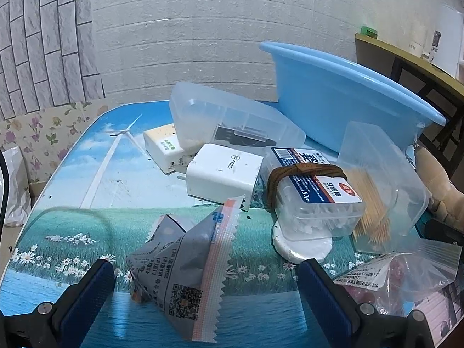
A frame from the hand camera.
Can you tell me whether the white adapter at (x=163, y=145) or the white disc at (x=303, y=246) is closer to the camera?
white disc
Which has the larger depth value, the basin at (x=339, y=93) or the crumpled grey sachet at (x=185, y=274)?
basin
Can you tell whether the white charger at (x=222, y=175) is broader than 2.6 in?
No
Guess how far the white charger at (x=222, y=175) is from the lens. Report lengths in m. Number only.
0.13
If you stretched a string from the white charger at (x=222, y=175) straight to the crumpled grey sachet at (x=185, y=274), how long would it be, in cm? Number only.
7
